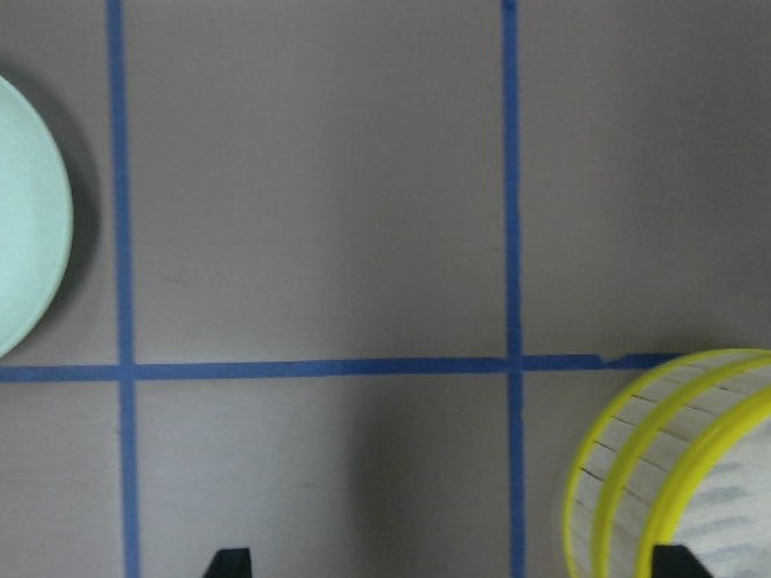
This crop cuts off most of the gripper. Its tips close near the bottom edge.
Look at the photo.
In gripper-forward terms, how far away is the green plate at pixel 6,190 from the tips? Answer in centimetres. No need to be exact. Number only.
25
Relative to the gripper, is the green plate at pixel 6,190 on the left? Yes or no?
Yes.
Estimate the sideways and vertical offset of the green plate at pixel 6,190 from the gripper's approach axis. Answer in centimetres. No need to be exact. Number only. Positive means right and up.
[-25, 12]
